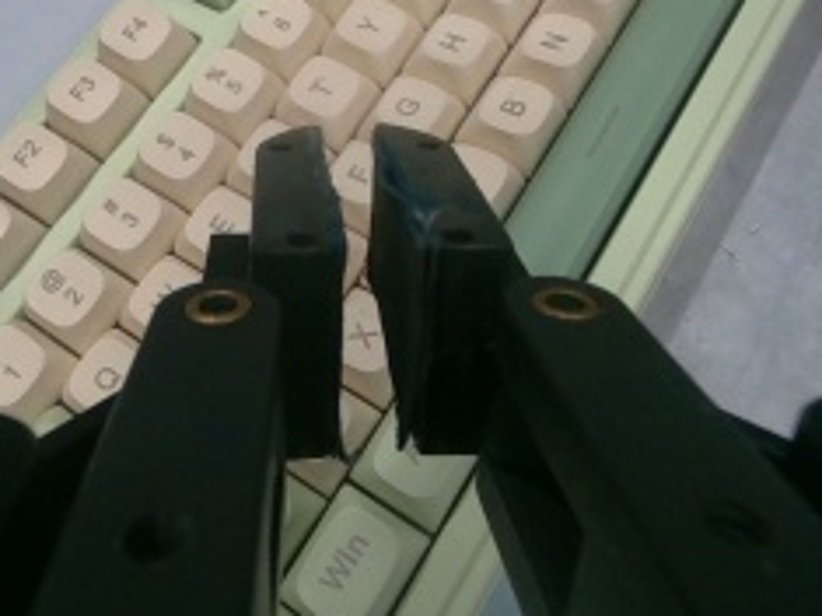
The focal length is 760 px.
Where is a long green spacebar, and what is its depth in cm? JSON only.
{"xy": [582, 180], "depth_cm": 14.8}
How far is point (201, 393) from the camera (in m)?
0.06
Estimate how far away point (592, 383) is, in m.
0.07
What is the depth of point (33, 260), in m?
0.16
